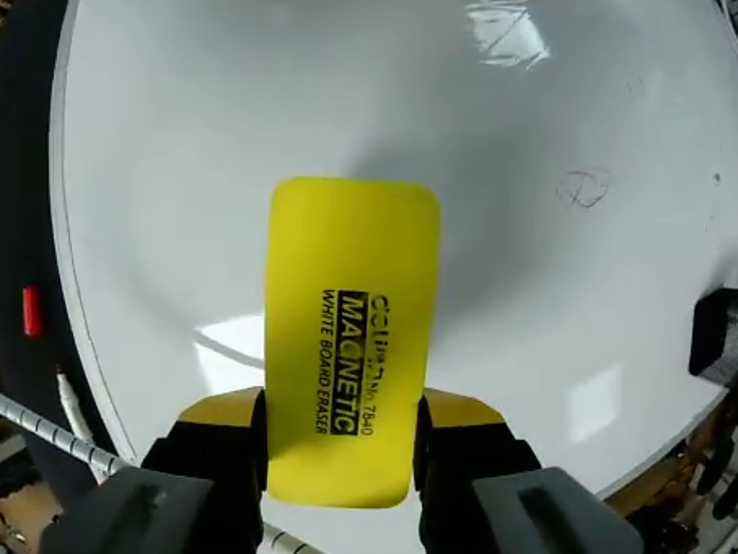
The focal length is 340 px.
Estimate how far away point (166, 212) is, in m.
0.181
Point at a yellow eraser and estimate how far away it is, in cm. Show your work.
Pixel: (352, 243)
Edges: (266, 338), (427, 347)
Size in pixels = √((427 - 266)² + (347 - 338)²) = 161 px
Actual size ≈ 4.3 cm
Distance = focal length · actual size / size in pixels = 340 · 4.3 / 161 = 9.1 cm
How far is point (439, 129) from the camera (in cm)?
17.8
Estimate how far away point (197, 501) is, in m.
0.045
